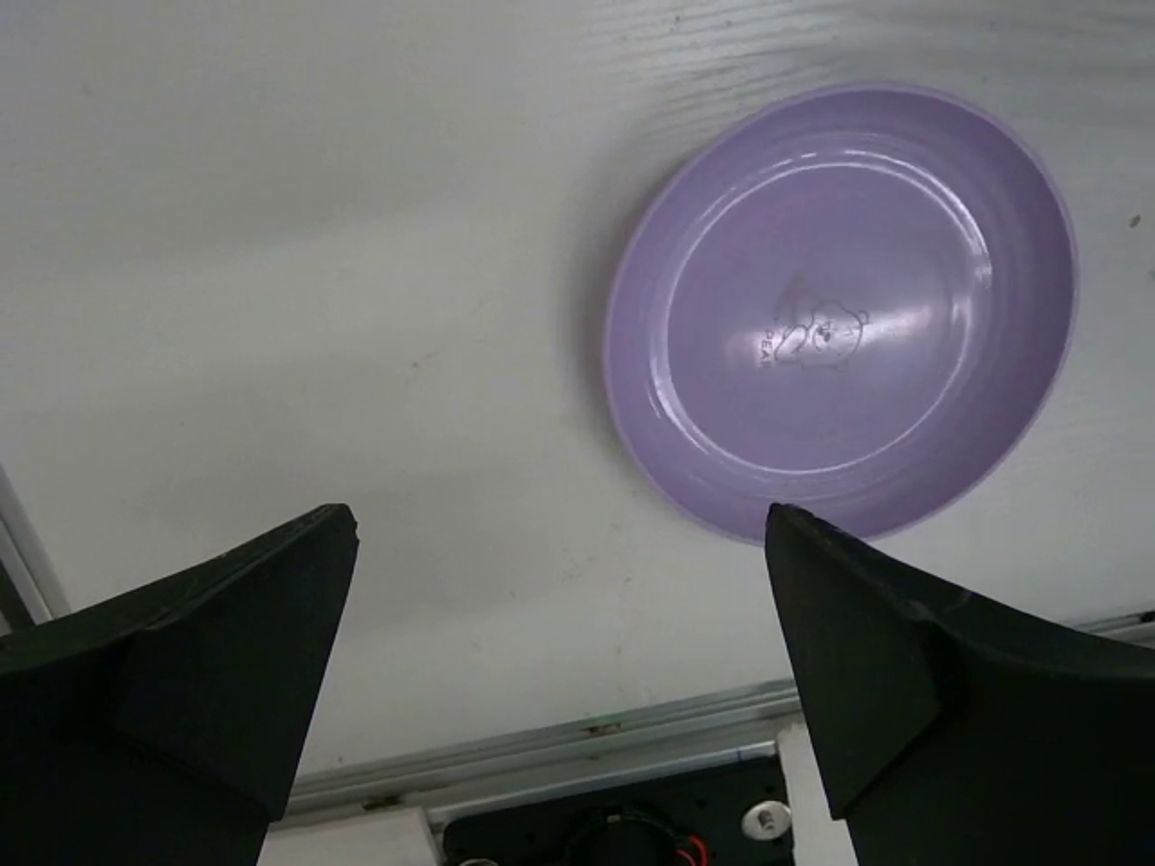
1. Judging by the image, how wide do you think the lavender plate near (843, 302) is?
About 20.3 centimetres, judging by the image.
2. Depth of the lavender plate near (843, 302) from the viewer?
Maybe 31.1 centimetres.
